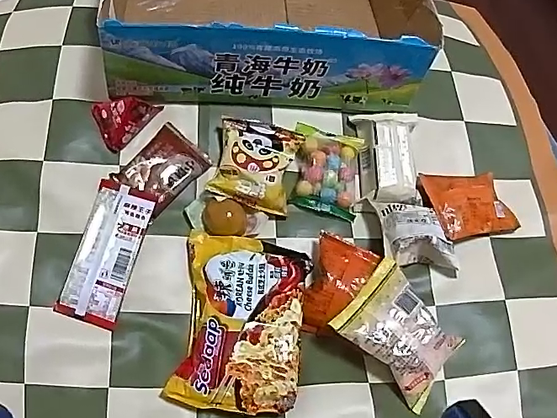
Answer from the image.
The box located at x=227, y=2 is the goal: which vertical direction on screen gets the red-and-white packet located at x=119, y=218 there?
up
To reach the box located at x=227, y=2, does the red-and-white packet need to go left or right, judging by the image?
right
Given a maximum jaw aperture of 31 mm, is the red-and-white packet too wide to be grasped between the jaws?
yes
